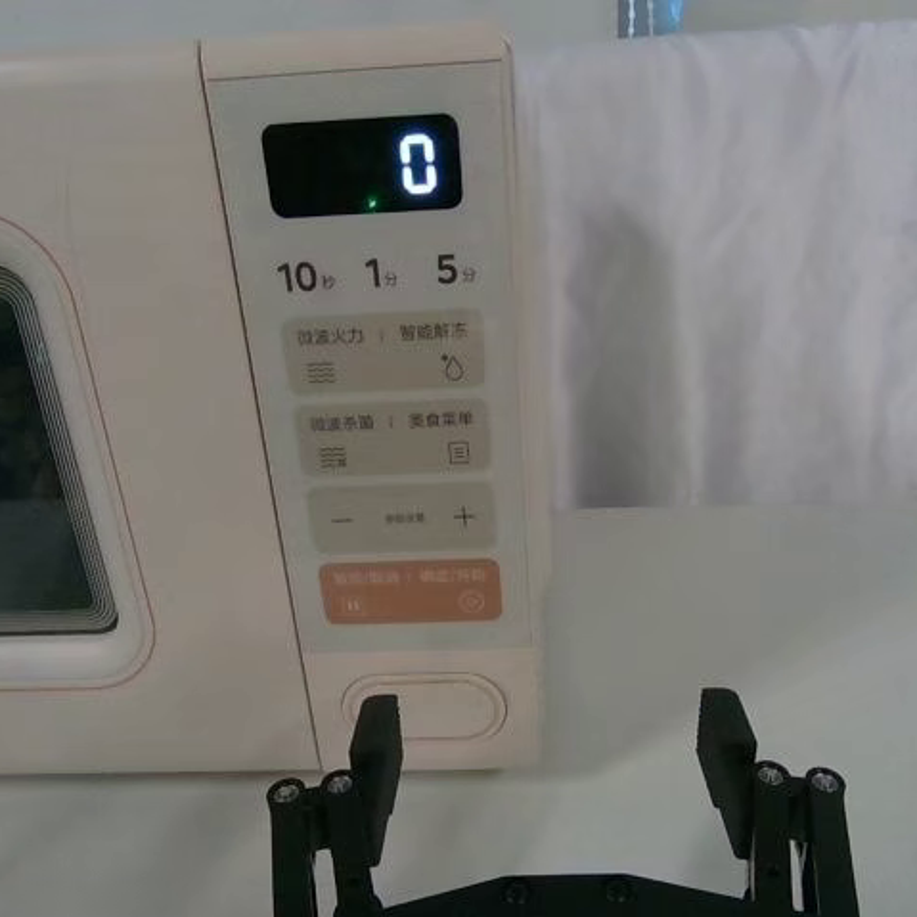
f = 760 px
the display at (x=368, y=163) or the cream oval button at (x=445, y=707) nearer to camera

the display

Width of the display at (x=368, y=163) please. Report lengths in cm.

2.3 cm

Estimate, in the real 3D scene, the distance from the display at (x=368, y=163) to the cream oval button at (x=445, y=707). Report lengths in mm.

176 mm

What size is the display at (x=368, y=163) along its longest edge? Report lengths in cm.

5.1 cm

